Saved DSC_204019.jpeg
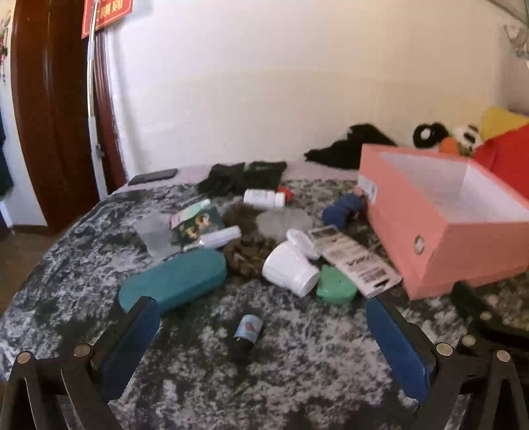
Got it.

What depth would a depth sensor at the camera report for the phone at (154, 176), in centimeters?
72.7

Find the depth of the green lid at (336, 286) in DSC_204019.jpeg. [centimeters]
29.6

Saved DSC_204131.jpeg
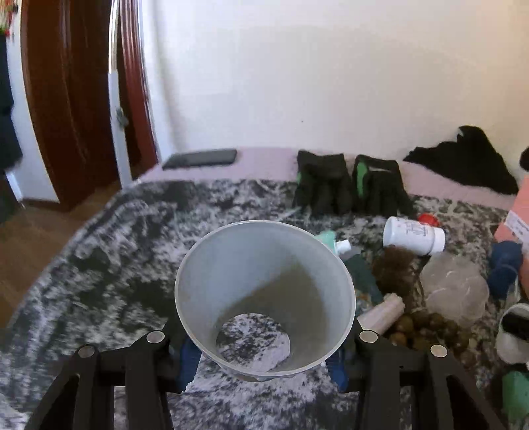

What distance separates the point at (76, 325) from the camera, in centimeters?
19.3

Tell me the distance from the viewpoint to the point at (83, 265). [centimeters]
26.4

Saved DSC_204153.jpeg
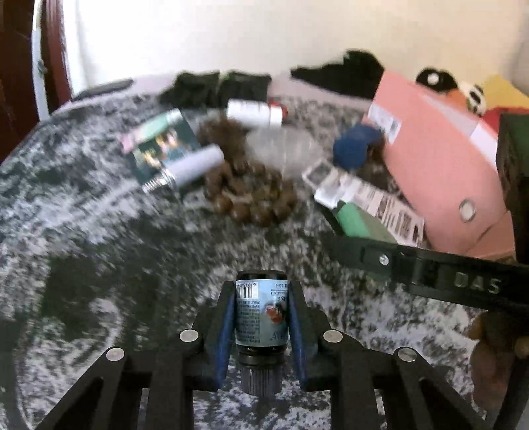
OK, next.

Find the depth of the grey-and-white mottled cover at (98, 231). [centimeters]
20.0

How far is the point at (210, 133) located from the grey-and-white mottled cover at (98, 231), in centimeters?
18.3

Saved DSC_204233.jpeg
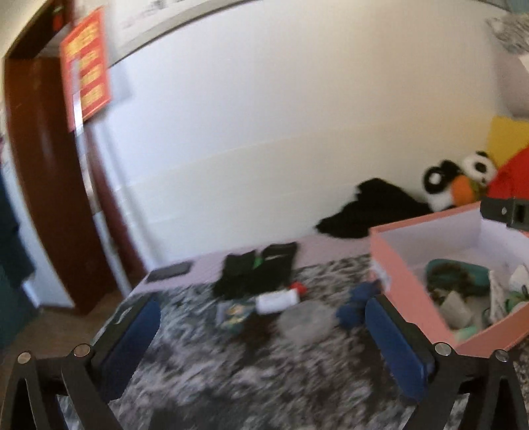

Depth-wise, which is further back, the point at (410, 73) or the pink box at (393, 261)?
point at (410, 73)

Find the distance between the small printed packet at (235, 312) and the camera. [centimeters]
50.4

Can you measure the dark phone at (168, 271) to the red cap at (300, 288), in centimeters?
45.4

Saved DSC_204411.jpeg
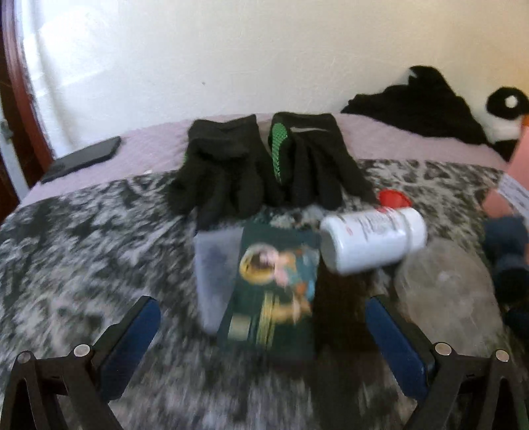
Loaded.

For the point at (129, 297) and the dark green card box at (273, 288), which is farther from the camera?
point at (129, 297)

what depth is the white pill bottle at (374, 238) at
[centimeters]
14.9

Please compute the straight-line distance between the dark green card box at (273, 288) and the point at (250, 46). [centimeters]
41.3

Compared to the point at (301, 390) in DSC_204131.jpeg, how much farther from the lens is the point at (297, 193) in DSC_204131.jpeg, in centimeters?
19.3

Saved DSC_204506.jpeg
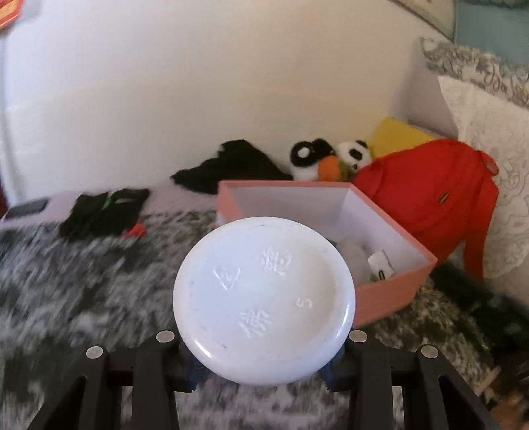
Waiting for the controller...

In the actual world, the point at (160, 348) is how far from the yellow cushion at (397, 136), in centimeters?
86.0

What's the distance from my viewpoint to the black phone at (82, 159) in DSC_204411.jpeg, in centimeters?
31.0

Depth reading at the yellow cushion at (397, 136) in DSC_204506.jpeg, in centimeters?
70.2

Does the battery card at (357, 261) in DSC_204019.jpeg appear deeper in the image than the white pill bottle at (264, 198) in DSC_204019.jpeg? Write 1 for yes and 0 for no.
0

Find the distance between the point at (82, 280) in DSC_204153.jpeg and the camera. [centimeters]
16.7

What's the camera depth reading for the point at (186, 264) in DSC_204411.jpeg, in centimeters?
17.5

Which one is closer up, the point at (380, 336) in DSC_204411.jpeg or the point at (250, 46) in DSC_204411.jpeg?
point at (380, 336) in DSC_204411.jpeg

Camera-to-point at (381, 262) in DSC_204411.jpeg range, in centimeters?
15.4

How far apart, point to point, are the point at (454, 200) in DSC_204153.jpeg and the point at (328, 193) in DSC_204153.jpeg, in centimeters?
15.1

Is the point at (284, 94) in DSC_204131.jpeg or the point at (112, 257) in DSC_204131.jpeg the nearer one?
point at (112, 257) in DSC_204131.jpeg

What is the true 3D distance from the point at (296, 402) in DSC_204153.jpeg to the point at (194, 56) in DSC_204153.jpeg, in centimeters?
73.9

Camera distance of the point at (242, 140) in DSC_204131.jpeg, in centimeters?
62.8

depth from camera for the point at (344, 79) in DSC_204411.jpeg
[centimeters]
39.3

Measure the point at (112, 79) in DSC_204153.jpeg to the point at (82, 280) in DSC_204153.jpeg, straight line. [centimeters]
69.9

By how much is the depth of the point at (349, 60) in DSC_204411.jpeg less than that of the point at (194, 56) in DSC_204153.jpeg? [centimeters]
17.9

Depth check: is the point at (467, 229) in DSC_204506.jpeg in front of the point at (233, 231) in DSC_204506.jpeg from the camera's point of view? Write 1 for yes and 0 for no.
0

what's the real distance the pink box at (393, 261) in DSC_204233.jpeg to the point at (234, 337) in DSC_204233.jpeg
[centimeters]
31.8

